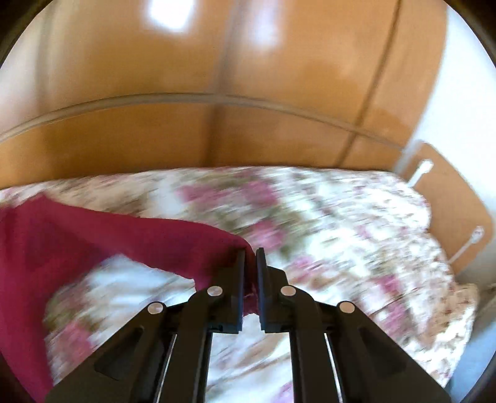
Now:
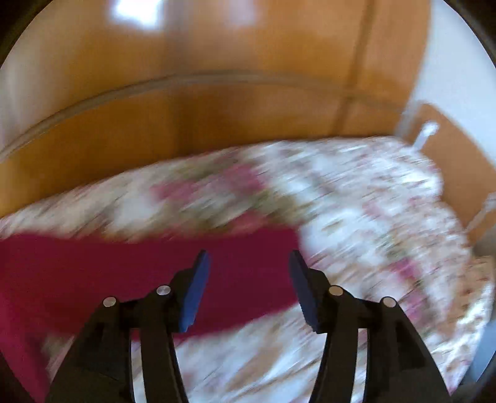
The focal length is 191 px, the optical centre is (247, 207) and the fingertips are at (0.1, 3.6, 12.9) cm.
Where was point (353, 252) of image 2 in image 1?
[346, 263]
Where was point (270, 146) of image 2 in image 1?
[284, 169]
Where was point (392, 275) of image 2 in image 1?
[377, 286]
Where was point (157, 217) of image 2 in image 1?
[186, 214]
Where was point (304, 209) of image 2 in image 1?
[309, 224]
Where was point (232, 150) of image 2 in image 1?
[252, 168]
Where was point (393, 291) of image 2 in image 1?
[376, 299]
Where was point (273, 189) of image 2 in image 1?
[285, 205]
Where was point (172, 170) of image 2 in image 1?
[200, 176]
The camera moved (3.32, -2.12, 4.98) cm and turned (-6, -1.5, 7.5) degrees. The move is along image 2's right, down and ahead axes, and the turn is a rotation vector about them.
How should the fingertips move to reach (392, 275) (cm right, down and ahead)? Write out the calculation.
Same point in image 1: (377, 286)
Lens distortion: significant, but it mostly cancels in the depth
Corrected for the turn = (377, 286) rotated by (6, 1.5, -7.5) degrees = (388, 247)
Parallax in y = 247 - 275 = -28 px
Pixels from centre = 247 - 207 = 40 px
Depth = (focal length * move down - pixels from centre * move ahead) / parallax = (191 * (-2.12) - 40 * 4.98) / (-28) = (-404.92 - 199.2) / (-28) = -604.12 / (-28) = 21.6 cm
Right of the camera: about 22.3 cm
Down from the camera: about 10.3 cm
From the fingertips = (right, down, depth) - fingertips = (22.3, 10.3, 21.6) - (0.1, 3.6, 12.9) = (22.2, 6.7, 8.7) cm
Between the fingers? no
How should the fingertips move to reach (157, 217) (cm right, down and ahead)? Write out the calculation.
Same point in image 1: (186, 214)
Lens distortion: too large to triangulate
Depth by eye: about 22.8 cm
Right of the camera: about -11.7 cm
Down from the camera: about 1.2 cm
From the fingertips = (right, down, depth) - fingertips = (-11.7, 1.2, 22.8) - (0.1, 3.6, 12.9) = (-11.8, -2.4, 9.9) cm
Between the fingers? no
